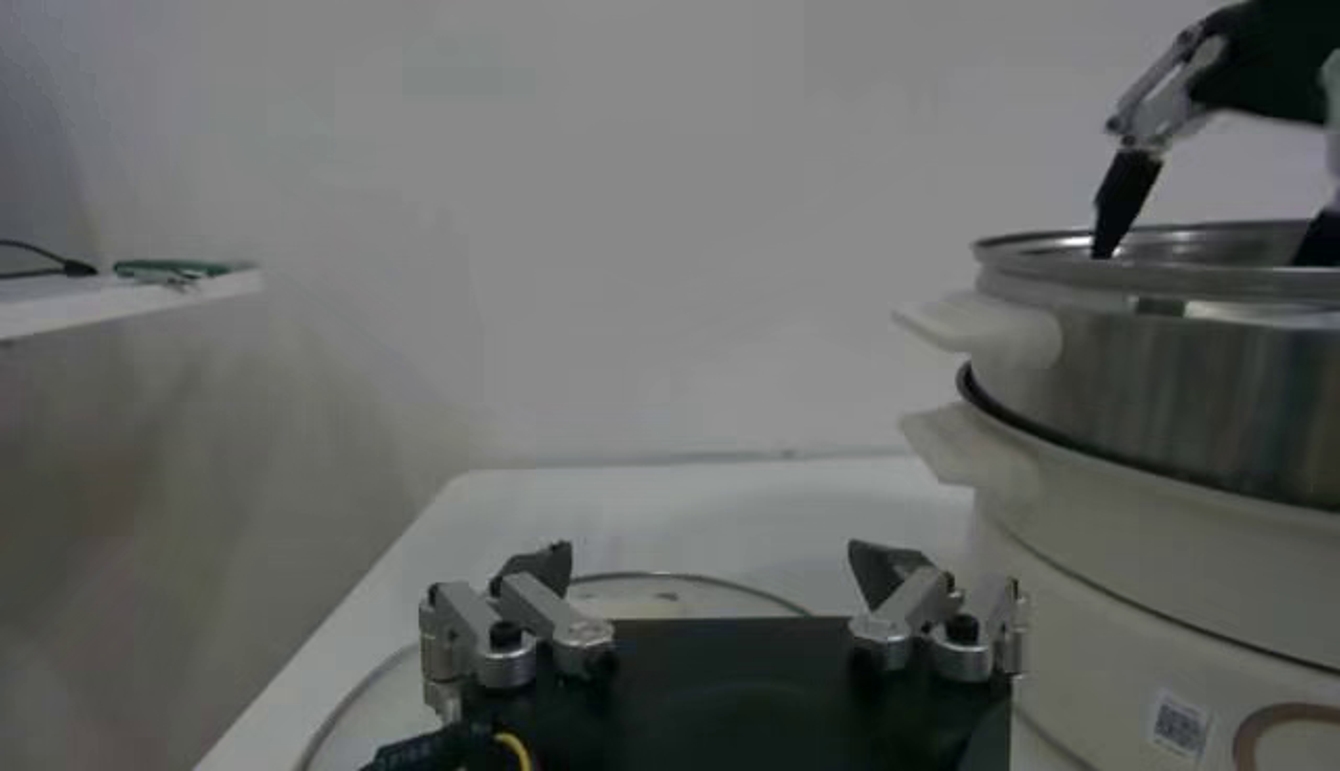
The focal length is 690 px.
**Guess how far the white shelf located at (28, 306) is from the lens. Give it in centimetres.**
Around 38.2 centimetres.

